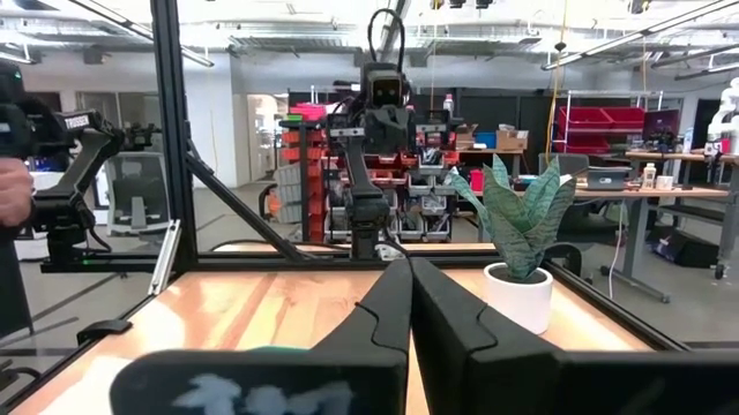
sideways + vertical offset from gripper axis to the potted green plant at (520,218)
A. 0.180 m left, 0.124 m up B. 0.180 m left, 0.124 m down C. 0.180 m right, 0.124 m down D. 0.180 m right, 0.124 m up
C. 0.180 m right, 0.124 m down
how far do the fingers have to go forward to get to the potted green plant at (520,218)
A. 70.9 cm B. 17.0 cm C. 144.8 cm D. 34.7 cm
D. 34.7 cm
